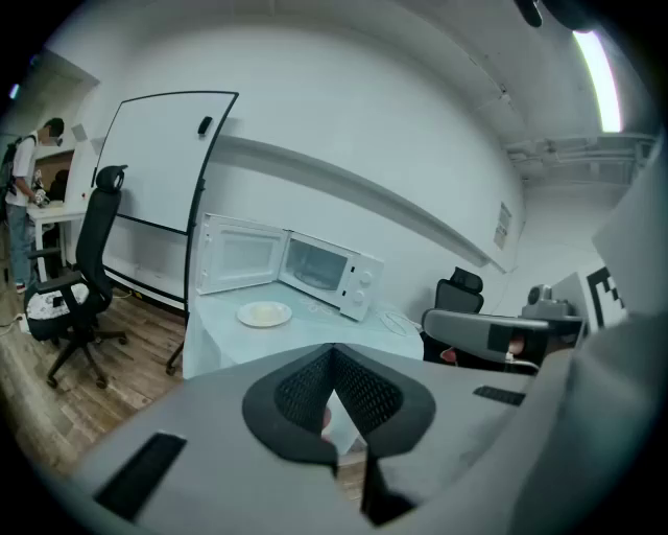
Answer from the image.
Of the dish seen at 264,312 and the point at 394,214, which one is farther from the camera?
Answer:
point at 394,214
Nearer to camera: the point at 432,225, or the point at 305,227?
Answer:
point at 305,227
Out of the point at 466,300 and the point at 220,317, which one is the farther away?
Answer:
point at 466,300
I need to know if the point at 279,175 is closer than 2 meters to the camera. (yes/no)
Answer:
Yes.
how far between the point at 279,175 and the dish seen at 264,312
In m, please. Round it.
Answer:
0.98
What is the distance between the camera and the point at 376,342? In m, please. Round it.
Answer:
0.51
